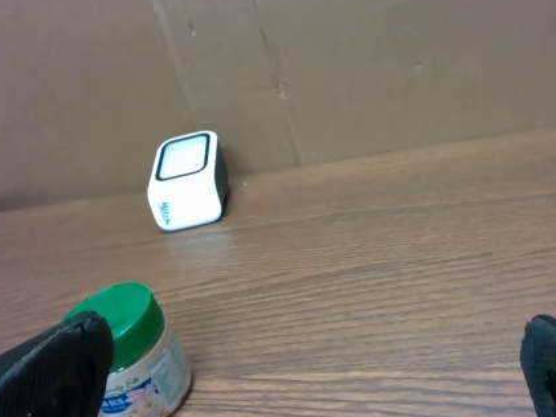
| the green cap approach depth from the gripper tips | 15.8 cm. |
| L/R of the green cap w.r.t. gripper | Left. |
